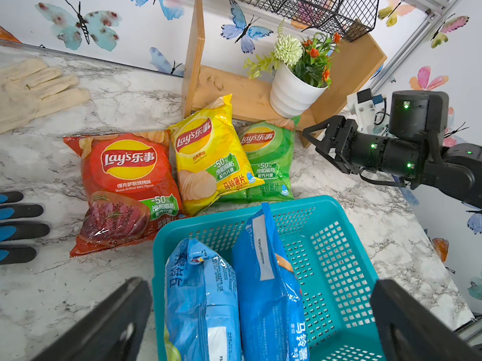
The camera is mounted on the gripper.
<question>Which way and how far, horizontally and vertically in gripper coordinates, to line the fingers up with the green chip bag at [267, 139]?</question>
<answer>1.6 cm right, 10.9 cm down</answer>
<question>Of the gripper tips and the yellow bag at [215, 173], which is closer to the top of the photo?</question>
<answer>the yellow bag at [215, 173]</answer>
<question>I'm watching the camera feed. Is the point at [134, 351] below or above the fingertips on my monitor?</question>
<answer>below</answer>
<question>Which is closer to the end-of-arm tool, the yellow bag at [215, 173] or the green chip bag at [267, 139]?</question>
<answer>the yellow bag</answer>
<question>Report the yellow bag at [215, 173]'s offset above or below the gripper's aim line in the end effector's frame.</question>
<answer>12.6 cm down</answer>
